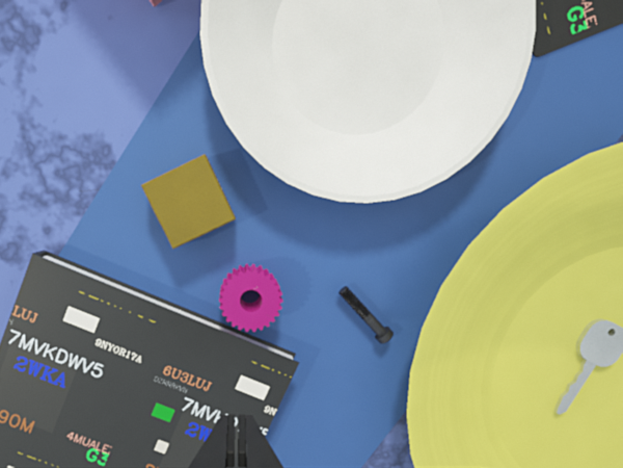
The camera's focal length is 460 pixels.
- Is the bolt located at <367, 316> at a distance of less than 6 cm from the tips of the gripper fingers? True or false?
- False
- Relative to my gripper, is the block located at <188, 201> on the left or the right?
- Left
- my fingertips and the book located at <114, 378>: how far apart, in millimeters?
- 95 mm
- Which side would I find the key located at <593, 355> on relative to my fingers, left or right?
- Right
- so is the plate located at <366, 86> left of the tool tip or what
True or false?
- False
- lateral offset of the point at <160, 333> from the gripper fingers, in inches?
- 1.5 in left
